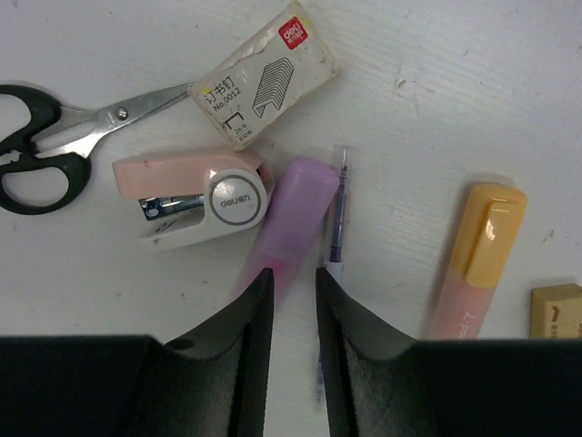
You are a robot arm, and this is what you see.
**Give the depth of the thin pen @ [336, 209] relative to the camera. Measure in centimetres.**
16.4 cm

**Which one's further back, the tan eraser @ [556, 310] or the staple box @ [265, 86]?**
The tan eraser

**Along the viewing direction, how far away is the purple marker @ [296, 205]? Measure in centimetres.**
15.0 cm

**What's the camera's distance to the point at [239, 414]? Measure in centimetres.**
7.0 cm

